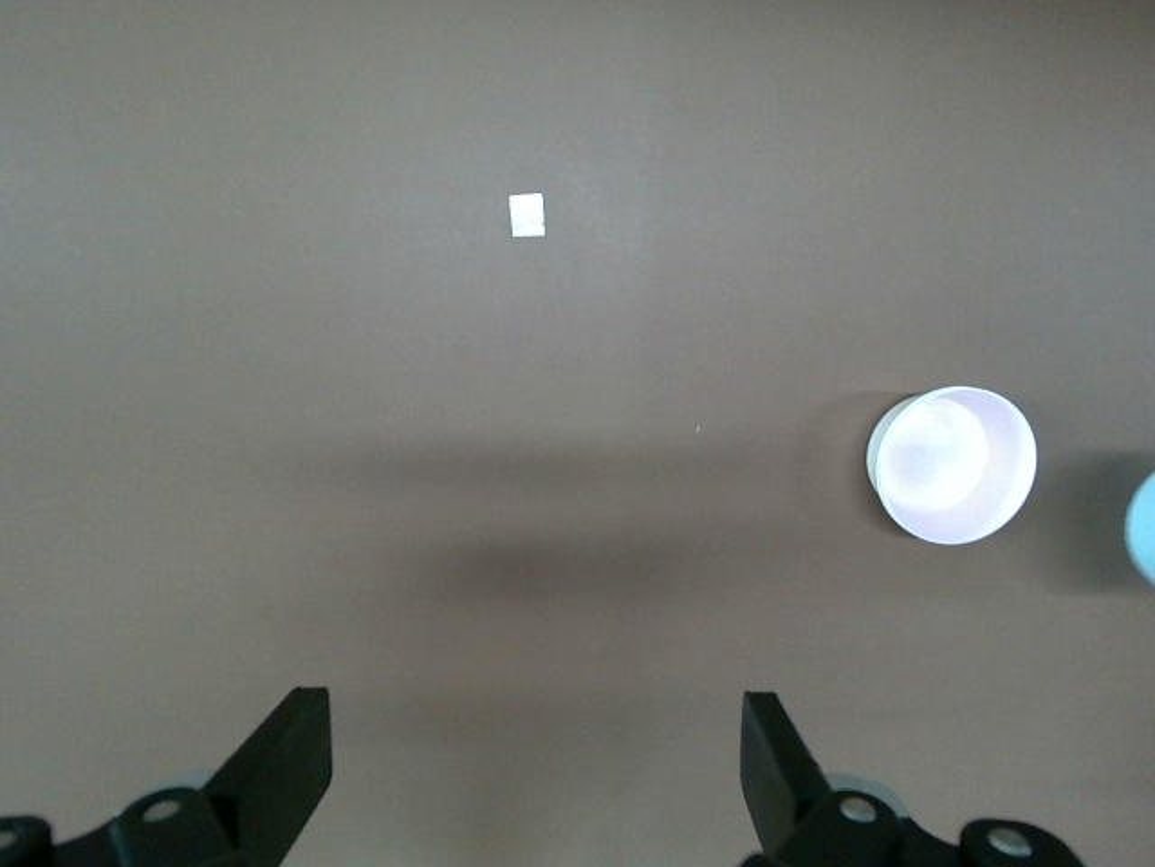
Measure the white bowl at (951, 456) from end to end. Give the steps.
True size ≈ 11.9 cm
Opposite edges: (930, 393), (978, 539)
Size in pixels = √((978 - 930)² + (539 - 393)²) = 154 px
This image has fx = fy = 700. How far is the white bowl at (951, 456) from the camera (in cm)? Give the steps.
Distance = focal length × true size / size in pixels = 700 × 11.9 / 154 = 54.1 cm
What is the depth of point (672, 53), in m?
0.500
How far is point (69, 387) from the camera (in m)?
0.526
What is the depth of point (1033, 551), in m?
0.579
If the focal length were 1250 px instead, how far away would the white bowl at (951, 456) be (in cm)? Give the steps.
Distance = focal length × true size / size in pixels = 1250 × 11.9 / 154 = 96.6 cm
